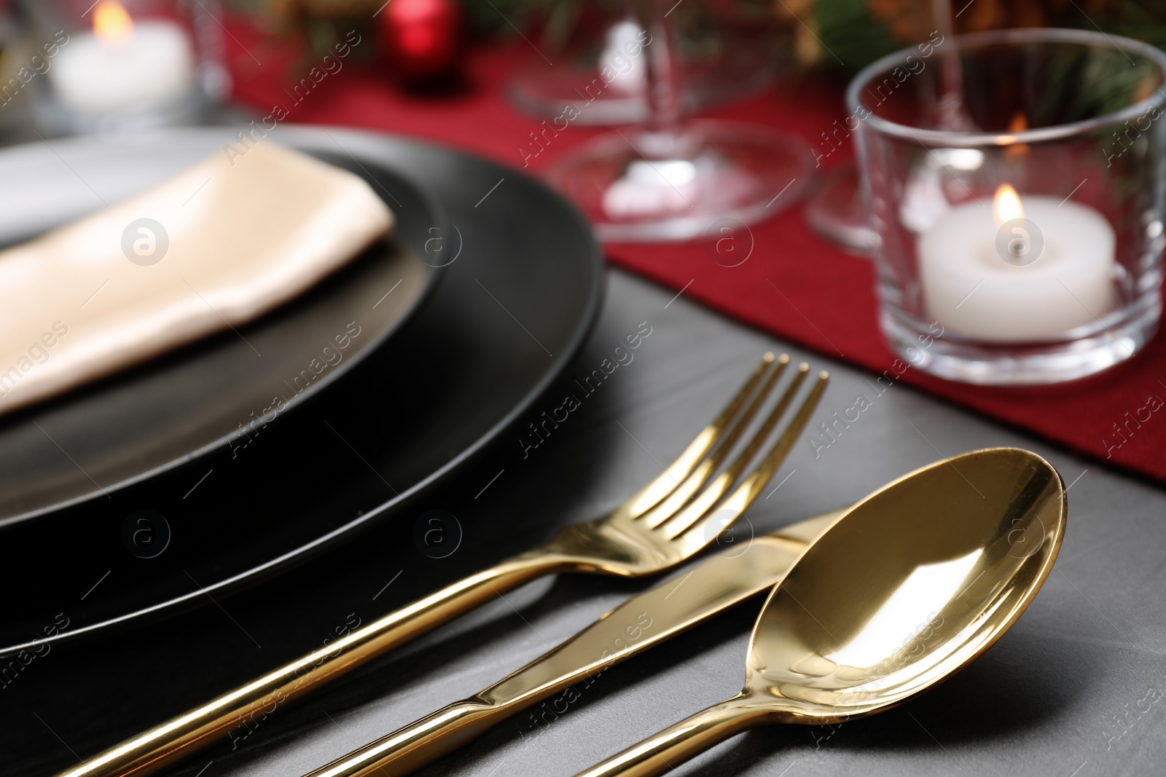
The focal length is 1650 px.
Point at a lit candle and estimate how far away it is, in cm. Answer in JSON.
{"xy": [1017, 268], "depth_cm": 31.0}
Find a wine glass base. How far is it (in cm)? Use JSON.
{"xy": [681, 180], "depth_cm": 43.8}
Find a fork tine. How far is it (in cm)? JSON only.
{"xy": [732, 468], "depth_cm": 28.9}
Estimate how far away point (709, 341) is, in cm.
35.1
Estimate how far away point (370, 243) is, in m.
0.340
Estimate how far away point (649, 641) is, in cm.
25.9
